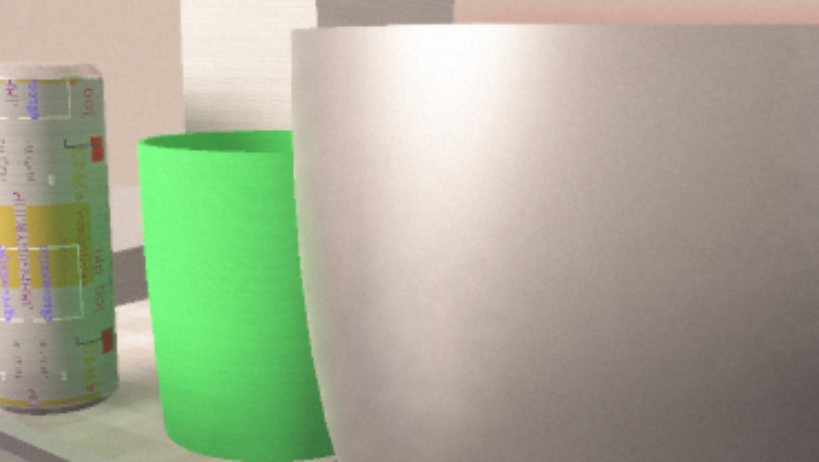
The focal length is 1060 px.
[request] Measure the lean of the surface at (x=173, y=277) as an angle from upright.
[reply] 2 degrees.
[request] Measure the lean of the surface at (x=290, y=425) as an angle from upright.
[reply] 5 degrees.
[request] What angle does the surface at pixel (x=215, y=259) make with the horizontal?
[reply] 88 degrees.
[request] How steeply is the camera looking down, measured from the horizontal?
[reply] 9 degrees.
